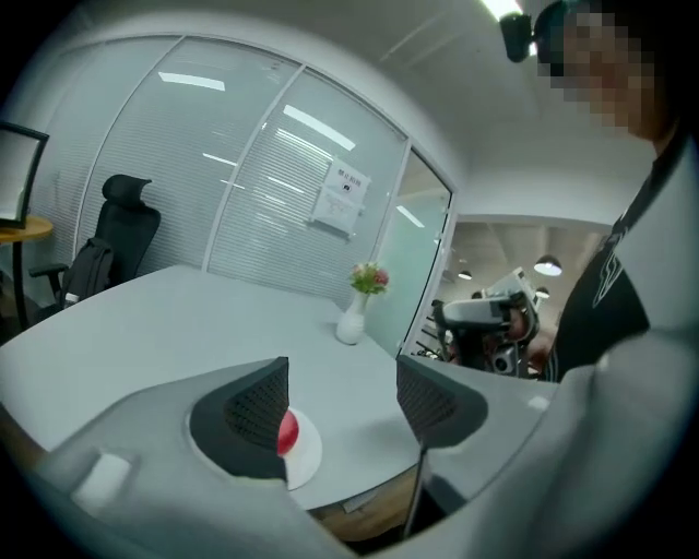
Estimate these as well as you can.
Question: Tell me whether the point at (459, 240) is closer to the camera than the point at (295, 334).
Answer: no

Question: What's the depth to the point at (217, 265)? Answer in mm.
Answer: ~856 mm

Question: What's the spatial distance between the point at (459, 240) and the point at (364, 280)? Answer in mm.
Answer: ~5098 mm

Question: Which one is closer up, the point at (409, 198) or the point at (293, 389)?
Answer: the point at (293, 389)

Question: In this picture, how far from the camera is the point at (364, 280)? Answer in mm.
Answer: ~584 mm

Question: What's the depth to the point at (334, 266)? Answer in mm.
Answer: ~1239 mm

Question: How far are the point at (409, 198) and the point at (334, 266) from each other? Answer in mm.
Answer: ~1081 mm

